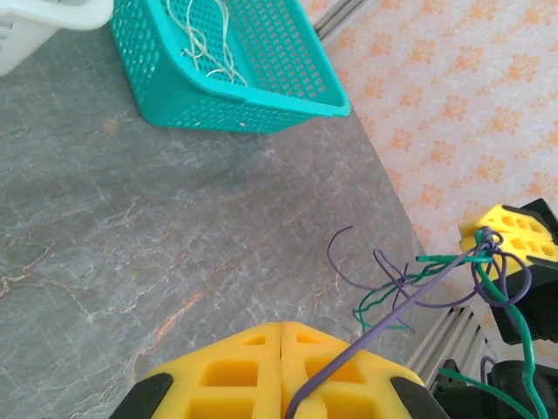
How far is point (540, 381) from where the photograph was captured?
388mm

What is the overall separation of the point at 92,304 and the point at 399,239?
52.4 centimetres

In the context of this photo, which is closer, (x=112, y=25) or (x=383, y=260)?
(x=112, y=25)

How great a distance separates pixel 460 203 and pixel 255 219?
1.740 ft

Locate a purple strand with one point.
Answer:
(375,329)

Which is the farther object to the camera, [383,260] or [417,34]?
[417,34]

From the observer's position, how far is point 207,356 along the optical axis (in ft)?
0.234

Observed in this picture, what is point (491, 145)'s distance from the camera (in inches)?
26.24

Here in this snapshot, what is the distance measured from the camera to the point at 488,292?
0.800 feet

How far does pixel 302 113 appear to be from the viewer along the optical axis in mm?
343

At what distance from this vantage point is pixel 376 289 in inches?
19.37

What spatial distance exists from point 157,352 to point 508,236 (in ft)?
0.844

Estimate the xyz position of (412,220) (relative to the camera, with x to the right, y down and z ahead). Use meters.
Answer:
(0.315, 0.023, 0.780)

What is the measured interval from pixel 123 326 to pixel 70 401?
0.052m

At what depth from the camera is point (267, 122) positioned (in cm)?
39.9

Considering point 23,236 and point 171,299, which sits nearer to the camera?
point 23,236

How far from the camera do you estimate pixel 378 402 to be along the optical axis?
5.6 centimetres

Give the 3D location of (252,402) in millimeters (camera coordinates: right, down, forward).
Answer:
(-4, 32, 57)
